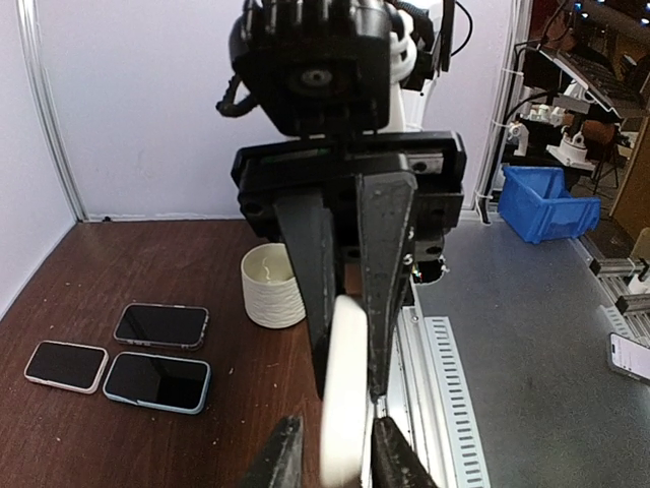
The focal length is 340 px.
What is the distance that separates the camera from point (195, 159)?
682mm

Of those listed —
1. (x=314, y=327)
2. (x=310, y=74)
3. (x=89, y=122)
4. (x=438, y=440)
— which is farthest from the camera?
(x=89, y=122)

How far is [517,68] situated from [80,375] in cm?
90.6

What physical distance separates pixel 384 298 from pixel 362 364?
2.8 cm

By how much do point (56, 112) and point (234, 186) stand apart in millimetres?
501

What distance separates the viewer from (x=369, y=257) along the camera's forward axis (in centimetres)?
11.8

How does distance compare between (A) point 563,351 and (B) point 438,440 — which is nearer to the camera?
(B) point 438,440

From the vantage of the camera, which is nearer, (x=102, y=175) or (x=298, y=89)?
(x=298, y=89)

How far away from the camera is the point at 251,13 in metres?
0.06

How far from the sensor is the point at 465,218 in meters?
0.72

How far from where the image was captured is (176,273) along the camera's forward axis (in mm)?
567

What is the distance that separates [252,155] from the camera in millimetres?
141

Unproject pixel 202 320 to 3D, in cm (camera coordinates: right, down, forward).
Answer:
(-19.6, 9.9, 47.7)

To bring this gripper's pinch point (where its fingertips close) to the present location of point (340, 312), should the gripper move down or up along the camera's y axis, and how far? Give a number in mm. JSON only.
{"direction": "up", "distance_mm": 34}

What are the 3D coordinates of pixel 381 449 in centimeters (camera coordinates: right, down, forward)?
(1.2, 4.8, 7.4)

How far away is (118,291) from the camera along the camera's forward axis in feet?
1.73

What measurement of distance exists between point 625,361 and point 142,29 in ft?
3.44

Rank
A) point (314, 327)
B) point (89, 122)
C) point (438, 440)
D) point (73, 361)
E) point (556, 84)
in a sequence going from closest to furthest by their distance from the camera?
point (314, 327) < point (438, 440) < point (73, 361) < point (556, 84) < point (89, 122)

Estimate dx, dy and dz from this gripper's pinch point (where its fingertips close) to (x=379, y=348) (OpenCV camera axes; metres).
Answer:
(0.014, -0.021, 0.020)

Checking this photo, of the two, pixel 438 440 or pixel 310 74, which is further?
pixel 438 440

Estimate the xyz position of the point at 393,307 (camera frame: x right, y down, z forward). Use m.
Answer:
(0.021, 0.019, 0.118)

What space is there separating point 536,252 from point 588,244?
18.4 centimetres

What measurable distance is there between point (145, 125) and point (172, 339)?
472 millimetres

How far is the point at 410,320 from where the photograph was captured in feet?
1.63

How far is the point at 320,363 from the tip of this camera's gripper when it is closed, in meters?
0.03

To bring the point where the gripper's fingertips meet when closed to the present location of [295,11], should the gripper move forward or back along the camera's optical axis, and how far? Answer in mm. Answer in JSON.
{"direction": "back", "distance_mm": 36}

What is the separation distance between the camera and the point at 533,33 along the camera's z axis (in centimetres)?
47.9
